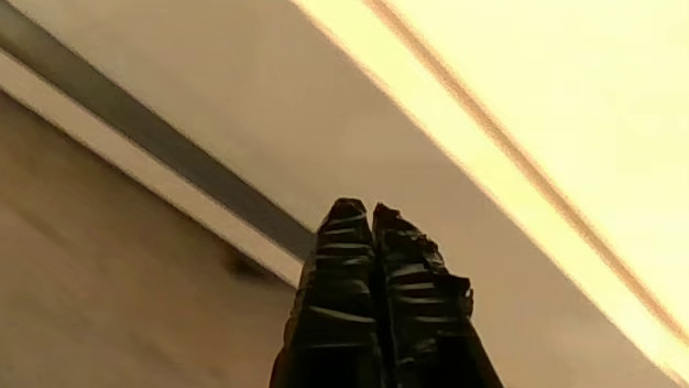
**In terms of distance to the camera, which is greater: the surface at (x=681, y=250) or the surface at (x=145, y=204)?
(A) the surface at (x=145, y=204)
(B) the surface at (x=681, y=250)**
A

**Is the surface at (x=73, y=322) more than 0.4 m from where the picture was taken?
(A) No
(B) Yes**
B

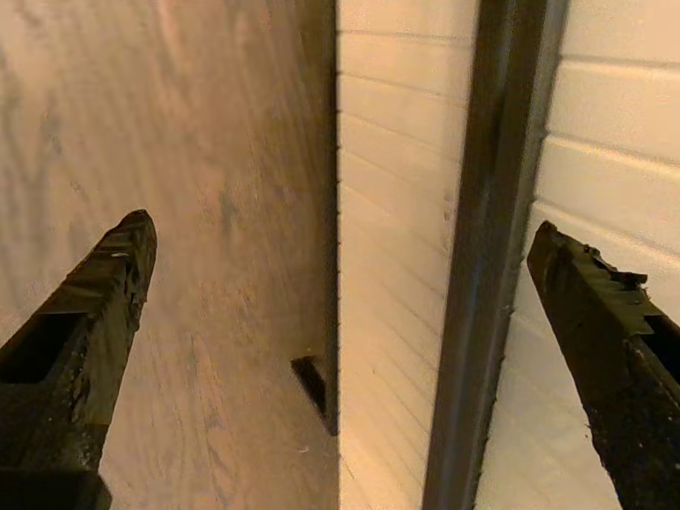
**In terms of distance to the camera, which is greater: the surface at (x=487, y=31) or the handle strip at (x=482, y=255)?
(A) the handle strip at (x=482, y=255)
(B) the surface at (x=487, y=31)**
A

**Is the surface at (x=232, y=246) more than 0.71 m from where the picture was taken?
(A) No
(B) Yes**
A

